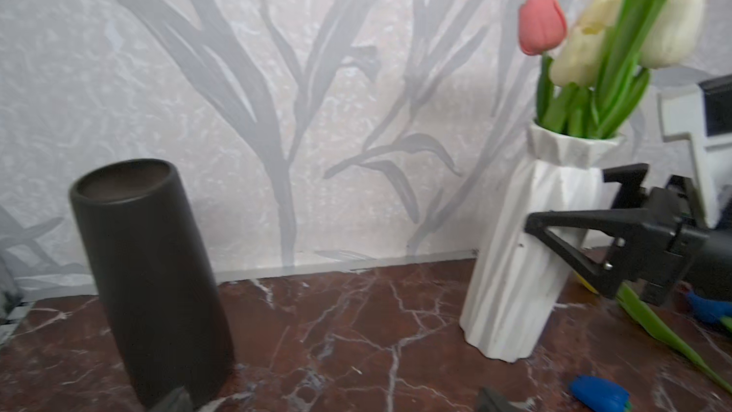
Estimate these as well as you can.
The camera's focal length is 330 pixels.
Which side of the white ribbed vase seen at column 518, row 279 would I tap, left or right as seen in the image, to move it closer to the black vase seen at column 139, row 233?
right
Would lifting the white ribbed vase seen at column 518, row 279 straight up in the picture leave it on the left side of the image?
no
Someone sees this photo reflected in a mirror. Which half, left or right, should they look at to find the black vase seen at column 139, row 233?
right
